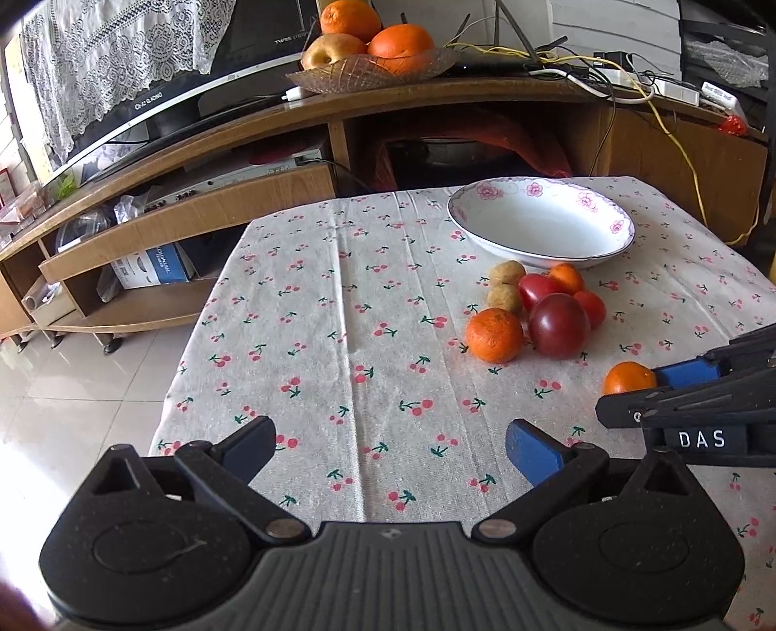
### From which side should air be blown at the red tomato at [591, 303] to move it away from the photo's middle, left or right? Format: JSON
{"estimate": "left"}

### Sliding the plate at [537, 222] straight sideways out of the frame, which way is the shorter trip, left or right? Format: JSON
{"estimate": "right"}

